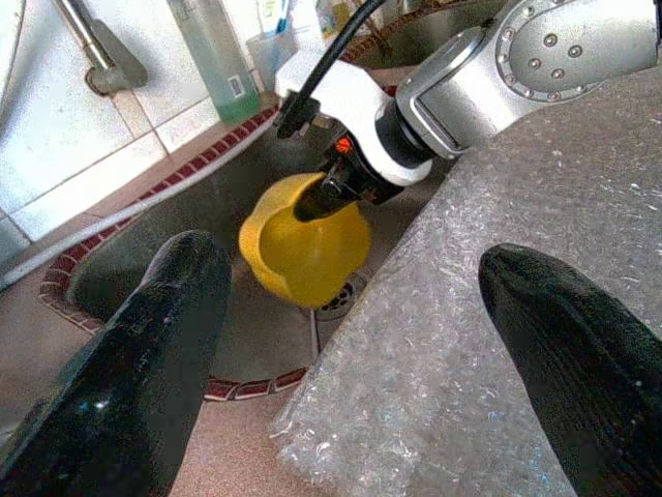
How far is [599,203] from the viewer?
202 mm

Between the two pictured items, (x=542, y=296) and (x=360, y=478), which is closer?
(x=542, y=296)

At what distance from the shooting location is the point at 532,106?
0.685 feet

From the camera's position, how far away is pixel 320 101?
253 mm

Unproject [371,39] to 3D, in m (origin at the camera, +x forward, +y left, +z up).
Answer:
(0.736, -0.072, 0.368)

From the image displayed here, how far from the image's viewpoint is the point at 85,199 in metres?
0.459

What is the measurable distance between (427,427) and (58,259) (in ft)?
1.227

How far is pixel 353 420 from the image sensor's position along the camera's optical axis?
144 millimetres

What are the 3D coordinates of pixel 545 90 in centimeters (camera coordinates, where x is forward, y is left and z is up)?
(19.9, -10.3, 7.5)

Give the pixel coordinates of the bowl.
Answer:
(300, 242)

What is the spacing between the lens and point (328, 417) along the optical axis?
0.146 m

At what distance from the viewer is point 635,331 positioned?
0.063 m

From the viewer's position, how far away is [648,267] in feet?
0.552

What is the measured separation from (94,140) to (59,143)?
1.42 inches

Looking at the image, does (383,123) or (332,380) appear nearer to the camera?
(332,380)

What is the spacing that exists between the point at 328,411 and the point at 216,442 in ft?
0.237

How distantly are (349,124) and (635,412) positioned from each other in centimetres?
22.6
